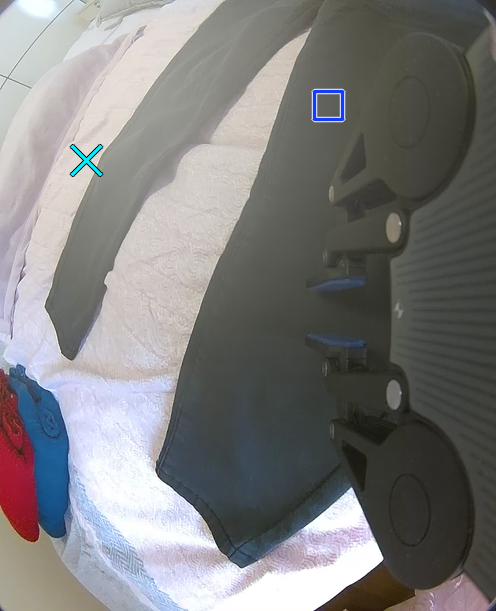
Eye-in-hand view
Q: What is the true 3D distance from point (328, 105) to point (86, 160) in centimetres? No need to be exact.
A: 39 cm
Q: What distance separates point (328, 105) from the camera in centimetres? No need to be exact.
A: 16 cm
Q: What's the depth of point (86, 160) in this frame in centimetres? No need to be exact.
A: 36 cm
